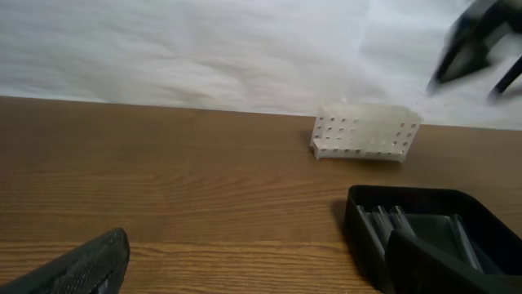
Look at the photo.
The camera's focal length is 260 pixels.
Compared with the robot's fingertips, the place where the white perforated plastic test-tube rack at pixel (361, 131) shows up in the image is higher.
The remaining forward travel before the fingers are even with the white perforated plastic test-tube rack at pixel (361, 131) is 37.3 cm.
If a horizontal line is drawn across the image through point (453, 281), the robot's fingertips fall above it.
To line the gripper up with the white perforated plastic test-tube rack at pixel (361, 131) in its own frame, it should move 18.0 cm right and 10.9 cm down.
